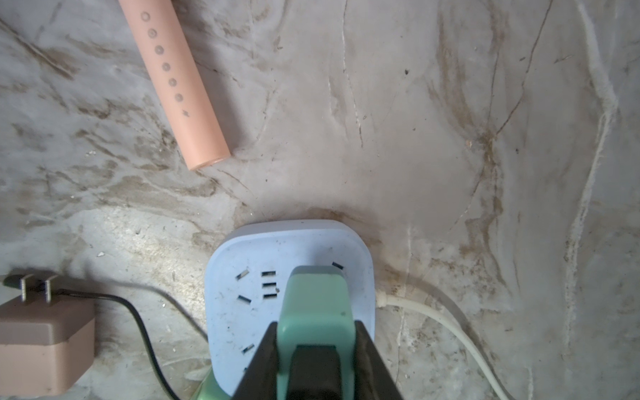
Query: Tell me the distance from the camera to the blue power strip near (239, 300). A rough figure will do. Tell me briefly.
Result: 133 mm, roughly.
Query: Depth of point (567, 23) from the viewer? A rough figure will do. Tell me briefly.
Result: Around 168 mm.
Query: which of the green charger plug near (314, 300) and point (130, 72) does the camera see from farther away
Tell me briefly.
Result: Point (130, 72) is more distant.
Query: Straight-line distance, the blue power strip near (239, 300) to point (251, 161)? A rough figure will do. Tell me briefly.
Result: Looks like 78 mm.
